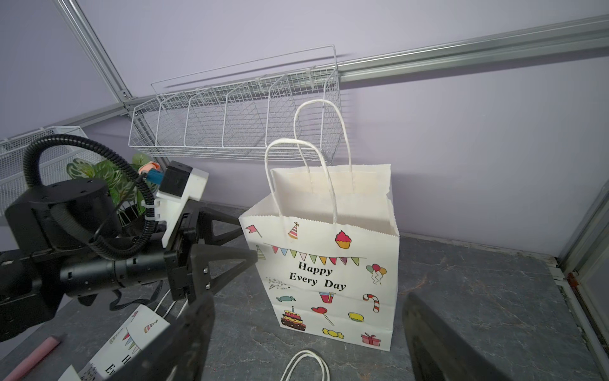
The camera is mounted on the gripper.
Input: Which side of the fingers is the bag located at (x=330, y=274) on, and how far over? [inches]
Output: Right: 1.2 inches.
Input: how far ahead of the gripper tips is the bag located at (x=330, y=274) along its axis
[inches]
Output: 5.6 inches.
